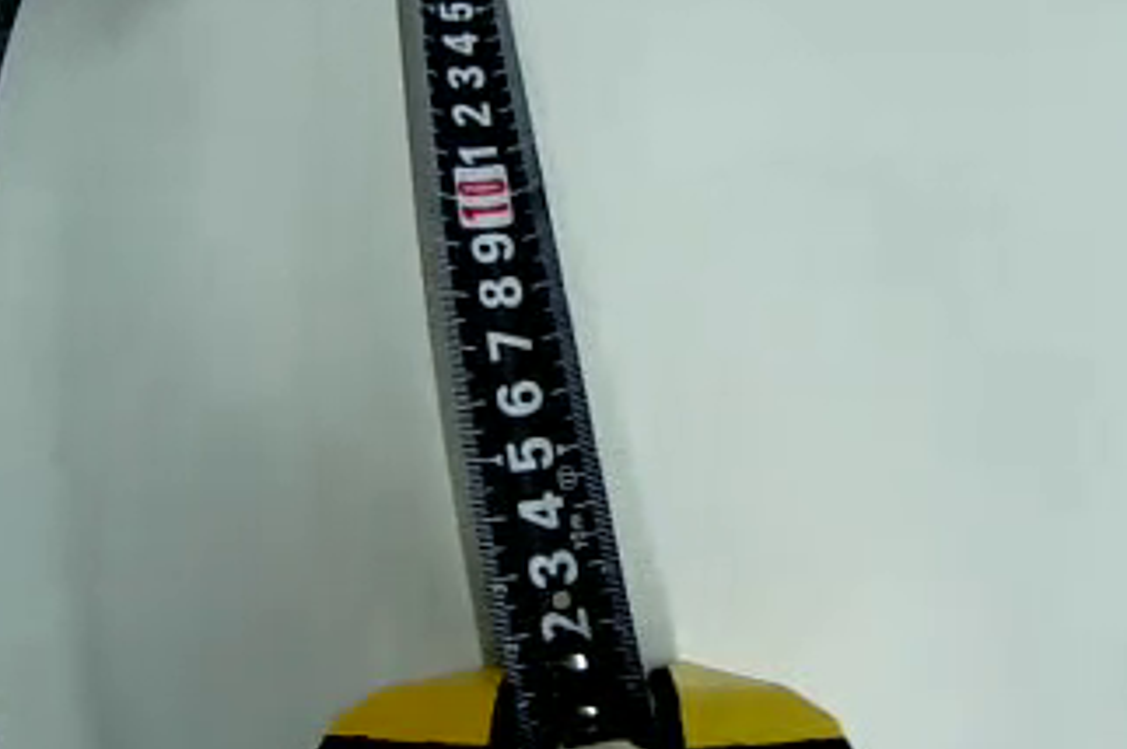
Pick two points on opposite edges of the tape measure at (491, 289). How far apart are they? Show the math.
Actual span ≈ 2.3 cm
Edge pixels: (431, 302), (562, 275)
Apparent span = √((562 − 431)² + (302 − 275)²) = 134 px
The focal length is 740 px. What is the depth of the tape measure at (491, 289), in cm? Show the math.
Depth = focal length × actual span / apparent span = 740 × 2.3 / 134 = 12.7 cm
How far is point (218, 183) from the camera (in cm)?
15.8
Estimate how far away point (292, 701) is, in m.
0.125
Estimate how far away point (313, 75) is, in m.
0.165
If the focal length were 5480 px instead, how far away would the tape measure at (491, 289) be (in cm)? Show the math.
Depth = focal length × actual span / apparent span = 5480 × 2.3 / 134 = 94.1 cm
